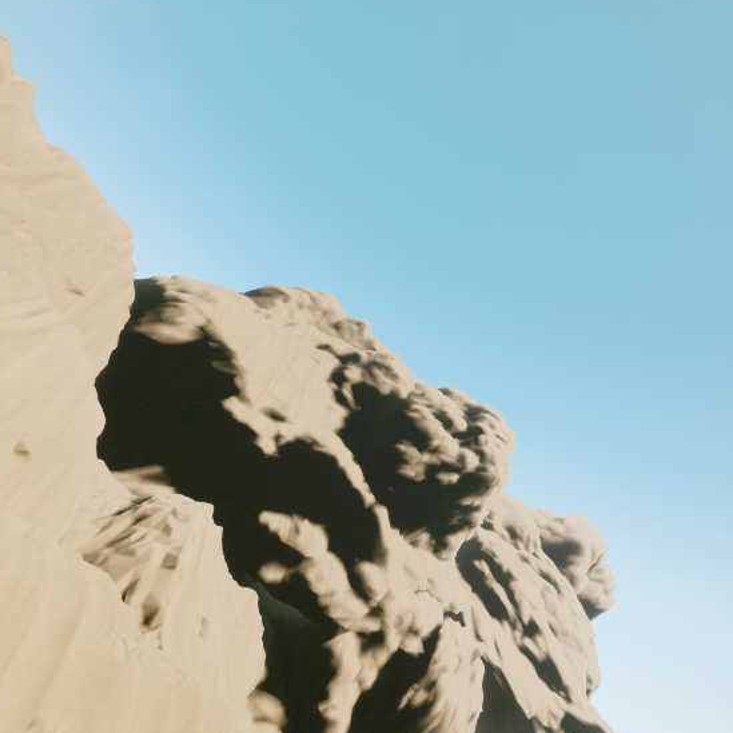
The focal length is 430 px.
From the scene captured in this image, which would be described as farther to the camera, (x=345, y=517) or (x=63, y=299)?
(x=345, y=517)

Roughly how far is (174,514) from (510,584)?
48539 mm

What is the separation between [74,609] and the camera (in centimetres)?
704

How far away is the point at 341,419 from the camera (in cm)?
4000

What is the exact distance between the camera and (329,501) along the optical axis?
33.6m

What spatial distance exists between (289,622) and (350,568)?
5.34m

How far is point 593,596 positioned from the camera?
80.7m

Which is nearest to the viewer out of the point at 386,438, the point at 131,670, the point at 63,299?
the point at 131,670

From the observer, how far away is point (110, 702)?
6.51 meters

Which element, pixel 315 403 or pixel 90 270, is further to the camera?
pixel 315 403

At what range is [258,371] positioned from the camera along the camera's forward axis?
33.5 metres

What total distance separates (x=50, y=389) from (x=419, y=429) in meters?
31.1

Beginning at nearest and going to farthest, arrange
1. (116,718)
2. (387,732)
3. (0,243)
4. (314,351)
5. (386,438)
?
(116,718), (0,243), (387,732), (386,438), (314,351)

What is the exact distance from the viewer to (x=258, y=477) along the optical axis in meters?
32.2

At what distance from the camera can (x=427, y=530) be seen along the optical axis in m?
37.2

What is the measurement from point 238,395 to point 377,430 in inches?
543

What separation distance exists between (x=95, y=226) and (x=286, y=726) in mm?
30646

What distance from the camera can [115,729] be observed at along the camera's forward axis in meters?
6.26

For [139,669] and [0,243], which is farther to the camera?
[0,243]

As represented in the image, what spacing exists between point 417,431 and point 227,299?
20339 mm

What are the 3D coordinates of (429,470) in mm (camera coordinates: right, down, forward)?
(5494, 9014, 37621)

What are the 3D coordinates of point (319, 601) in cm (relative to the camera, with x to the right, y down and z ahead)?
(-300, 1515, 2849)

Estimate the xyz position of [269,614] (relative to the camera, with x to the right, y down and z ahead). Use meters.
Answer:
(-6.74, 17.17, 30.67)
